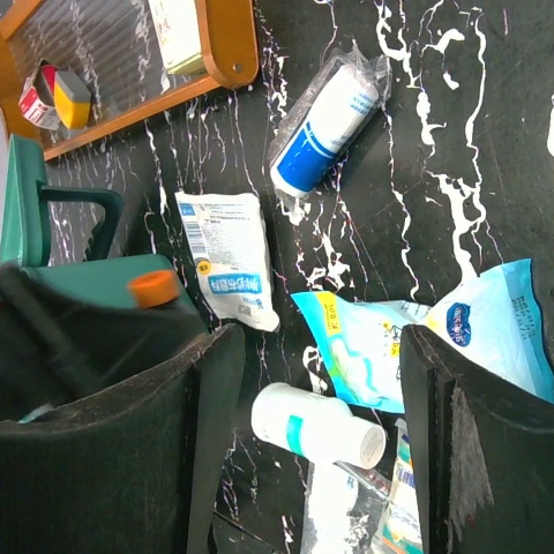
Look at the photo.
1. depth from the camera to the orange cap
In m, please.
The photo places the orange cap at a depth of 0.280m.
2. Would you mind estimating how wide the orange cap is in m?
The orange cap is approximately 0.027m in width.
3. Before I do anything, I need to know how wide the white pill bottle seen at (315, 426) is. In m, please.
To grasp the white pill bottle seen at (315, 426), the gripper must open about 0.042m.
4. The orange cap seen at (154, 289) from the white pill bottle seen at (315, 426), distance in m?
Taking depth into account, the orange cap seen at (154, 289) and the white pill bottle seen at (315, 426) are 0.136m apart.
